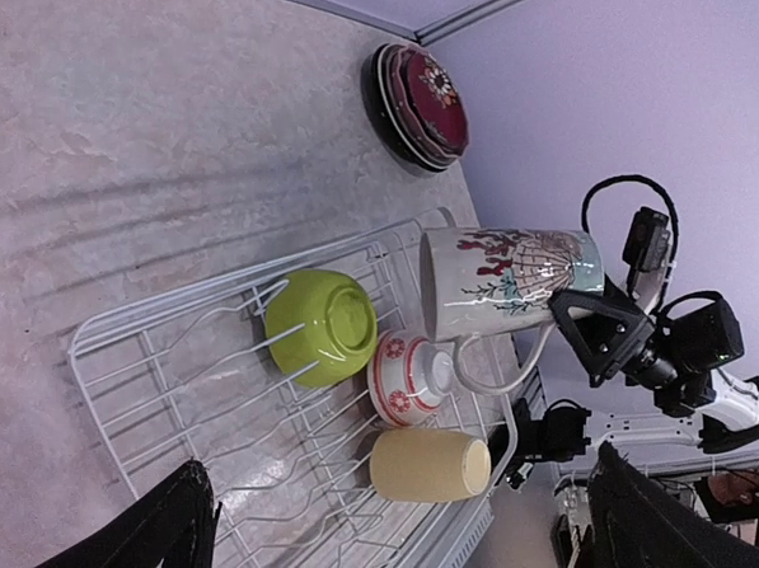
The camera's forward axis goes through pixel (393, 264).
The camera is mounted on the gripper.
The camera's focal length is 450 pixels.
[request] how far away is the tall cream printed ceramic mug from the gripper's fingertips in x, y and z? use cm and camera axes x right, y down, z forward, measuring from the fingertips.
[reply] (6.8, -3.8, 22.4)
